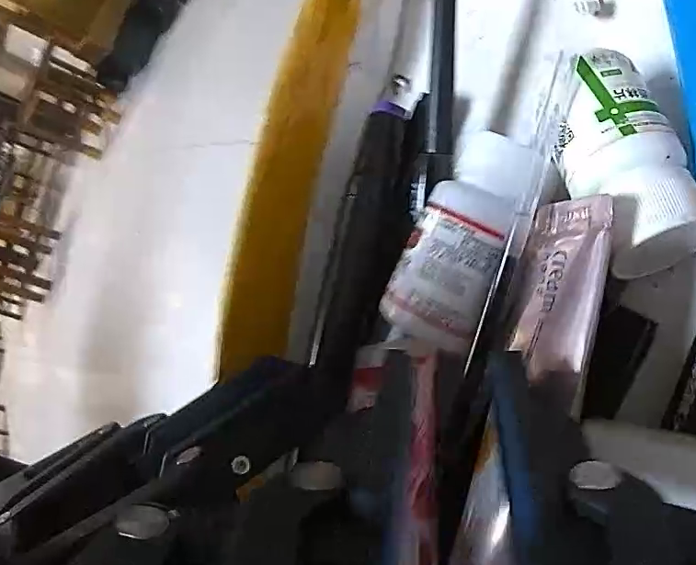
What distance is there between the white block at [677, 453] and the red sachet at [425, 492]? Report lengths in cm. Just the number.

7.4

The green-label bottle at [631, 150] is how far from the red-label bottle at [455, 259]? Report lengths in cm. Just the number.

5.5

Compared with the red-label bottle at [455, 259], is the pink sachet at [561, 288] closer to the camera? (Y/N)

Y

Tell me the distance from the camera to the red sachet at [425, 492]. Report lengths in cm. Just the number.

15.0

Range to the green-label bottle at [631, 150]? Report lengths in cm. Just the number.

11.8

Compute the depth of the white block at [677, 453] in camera coordinates. Report lengths in cm. Just the number.

9.4

Along the viewing direction, how far away is the long black rod at [448, 20]? Report lengths in cm. Just the number.

16.6

